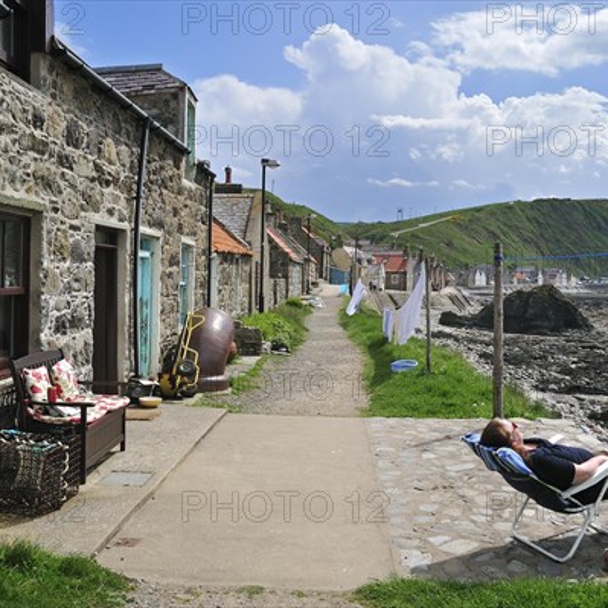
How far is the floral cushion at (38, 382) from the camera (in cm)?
660.2
